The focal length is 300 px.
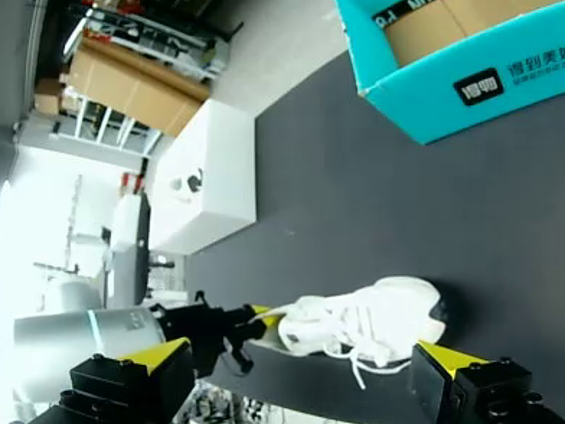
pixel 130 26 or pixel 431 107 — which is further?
pixel 130 26

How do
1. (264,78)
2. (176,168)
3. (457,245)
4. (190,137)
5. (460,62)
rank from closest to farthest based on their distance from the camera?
(460,62) → (457,245) → (190,137) → (176,168) → (264,78)

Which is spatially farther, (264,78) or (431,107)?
(264,78)

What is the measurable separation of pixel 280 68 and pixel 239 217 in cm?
209.8

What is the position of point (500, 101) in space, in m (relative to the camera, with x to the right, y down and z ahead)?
(0.270, -0.147, 0.296)

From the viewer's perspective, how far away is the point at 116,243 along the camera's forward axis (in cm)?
177.6

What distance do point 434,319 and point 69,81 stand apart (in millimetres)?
4182

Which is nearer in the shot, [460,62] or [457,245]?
[460,62]

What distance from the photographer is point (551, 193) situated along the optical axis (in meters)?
0.26

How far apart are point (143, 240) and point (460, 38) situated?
1.77 meters

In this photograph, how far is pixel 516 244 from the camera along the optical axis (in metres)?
0.28

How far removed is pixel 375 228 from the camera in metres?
0.45

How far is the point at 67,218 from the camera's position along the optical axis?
4.00 meters

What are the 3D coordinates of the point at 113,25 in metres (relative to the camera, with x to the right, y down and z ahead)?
(-1.858, -2.056, 2.483)

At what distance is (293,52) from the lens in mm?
2287

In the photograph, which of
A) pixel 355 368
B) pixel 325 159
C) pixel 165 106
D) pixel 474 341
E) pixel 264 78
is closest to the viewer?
pixel 474 341

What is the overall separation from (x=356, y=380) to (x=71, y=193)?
523.8 cm

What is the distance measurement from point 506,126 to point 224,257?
688mm

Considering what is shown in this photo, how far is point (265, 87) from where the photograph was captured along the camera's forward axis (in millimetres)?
2466

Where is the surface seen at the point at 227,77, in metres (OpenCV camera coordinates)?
(-0.641, -1.529, 3.190)

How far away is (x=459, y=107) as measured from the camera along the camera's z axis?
0.32 meters

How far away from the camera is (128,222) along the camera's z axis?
173.4 cm

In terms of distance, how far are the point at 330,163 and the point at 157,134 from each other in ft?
15.76
